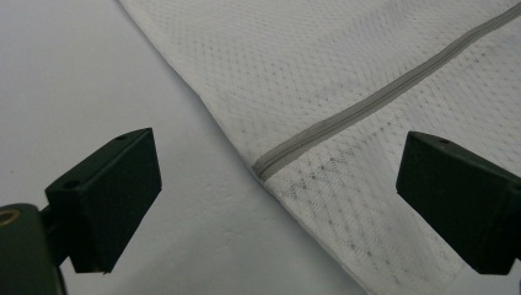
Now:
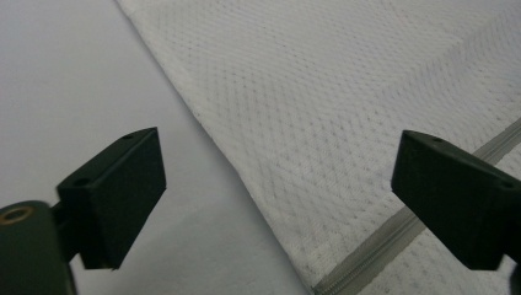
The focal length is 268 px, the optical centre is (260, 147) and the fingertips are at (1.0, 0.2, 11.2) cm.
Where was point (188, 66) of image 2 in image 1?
[165, 31]
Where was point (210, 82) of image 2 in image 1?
[183, 40]
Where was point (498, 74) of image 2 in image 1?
[429, 20]
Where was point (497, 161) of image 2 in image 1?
[417, 82]
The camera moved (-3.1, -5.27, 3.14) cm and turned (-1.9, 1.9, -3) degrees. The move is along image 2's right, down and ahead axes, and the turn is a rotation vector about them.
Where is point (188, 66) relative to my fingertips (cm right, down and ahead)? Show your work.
In image 1: (165, 31)
Lens distortion: small
With the camera's turn undone = (165, 31) rotated by (1.9, -1.9, 3) degrees = (160, 14)
Shift in y = 14 - 66 = -52 px
Pixels from centre = 14 - 147 = -133 px
Depth = (focal length · move down - pixels from centre · move ahead) / shift = (268 · (-5.27) - (-133) · 3.14) / (-52) = (-1412.36 - (-417.62)) / (-52) = -994.74 / (-52) = 19.1 cm
Right of the camera = (x - centre x) · depth / focal length = (188 - 260) · 19.1 / 268 = -5.1 cm
Down from the camera = (y - centre y) · depth / focal length = (66 - 147) · 19.1 / 268 = -5.8 cm
Offset = (right, down, depth) - fingertips = (-5.1, -5.8, 19.1) - (1.0, 0.2, 11.2) = (-6.1, -6.0, 7.9) cm
Is that point where the fingertips would close? no
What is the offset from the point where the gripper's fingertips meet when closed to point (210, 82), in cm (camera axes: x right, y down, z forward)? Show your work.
In image 1: (183, 40)
Lens distortion: small
With the camera's turn undone = (183, 40) rotated by (1.9, -1.9, 3) degrees = (178, 24)
Shift in y = 24 - 82 = -58 px
Pixels from centre = 24 - 147 = -123 px
Depth = (focal length · move down - pixels from centre · move ahead) / shift = (268 · (-5.27) - (-123) · 3.14) / (-58) = (-1412.36 - (-386.22)) / (-58) = -1026.14 / (-58) = 17.7 cm
Right of the camera = (x - centre x) · depth / focal length = (210 - 260) · 17.7 / 268 = -3.3 cm
Down from the camera = (y - centre y) · depth / focal length = (82 - 147) · 17.7 / 268 = -4.3 cm
Offset = (right, down, depth) - fingertips = (-3.3, -4.3, 17.7) - (1.0, 0.2, 11.2) = (-4.3, -4.5, 6.5) cm
Is that point where the fingertips would close? no
